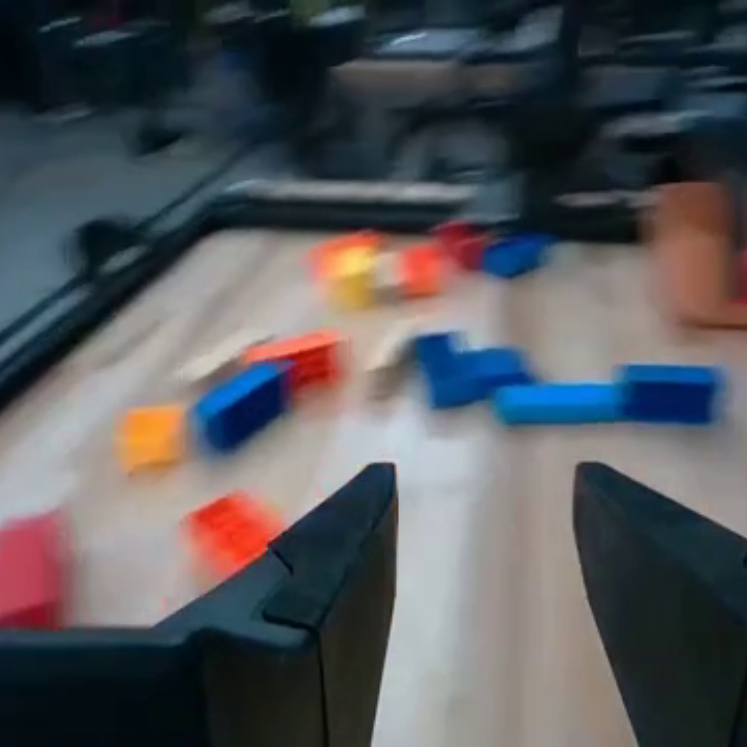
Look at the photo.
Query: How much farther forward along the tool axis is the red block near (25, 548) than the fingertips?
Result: 165 mm
